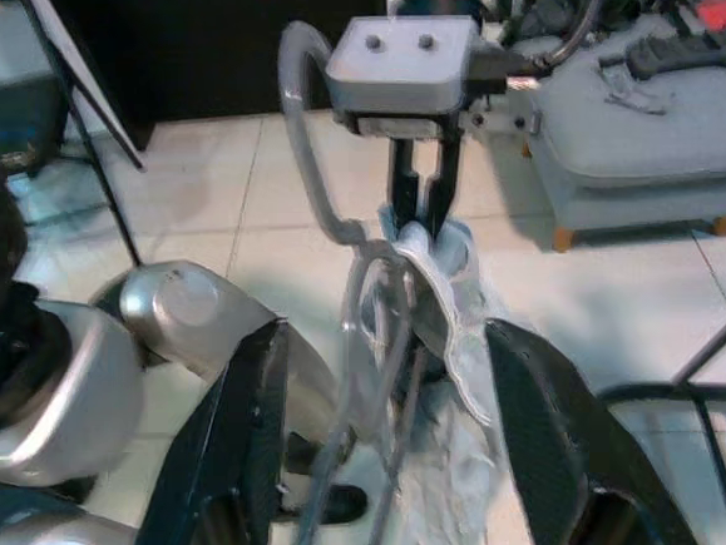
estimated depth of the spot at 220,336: 0.41 m.
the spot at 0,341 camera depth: 0.25 m.
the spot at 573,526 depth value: 0.07 m.
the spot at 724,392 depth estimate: 0.84 m.
